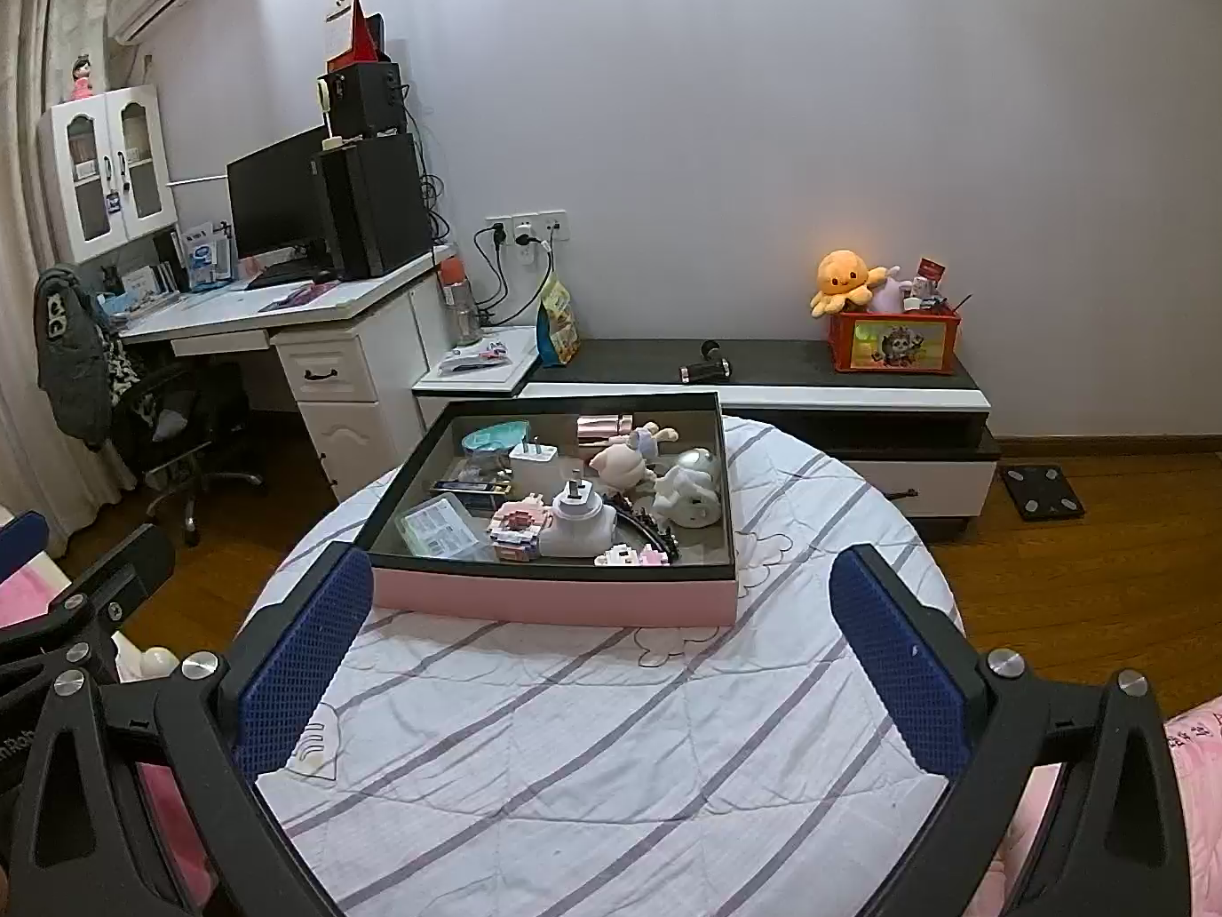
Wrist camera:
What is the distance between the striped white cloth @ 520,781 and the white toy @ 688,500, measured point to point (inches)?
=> About 9.6 inches.
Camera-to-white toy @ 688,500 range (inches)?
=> Around 16.5 inches.
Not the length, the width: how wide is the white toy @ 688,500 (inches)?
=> About 2.1 inches, judging by the image.
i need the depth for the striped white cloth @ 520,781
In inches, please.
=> Looks like 10.0 inches.
